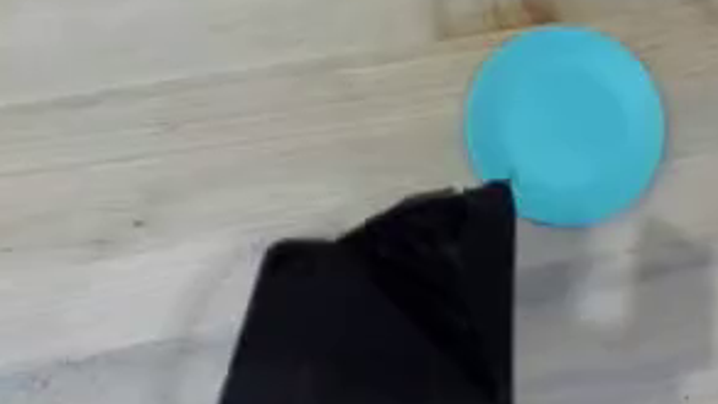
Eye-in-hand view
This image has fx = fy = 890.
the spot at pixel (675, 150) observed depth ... 498 mm
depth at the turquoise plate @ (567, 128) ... 497 mm
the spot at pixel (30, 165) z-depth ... 518 mm
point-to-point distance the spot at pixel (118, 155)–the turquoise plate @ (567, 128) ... 247 mm
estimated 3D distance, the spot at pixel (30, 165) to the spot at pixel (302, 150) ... 143 mm
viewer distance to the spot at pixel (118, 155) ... 515 mm
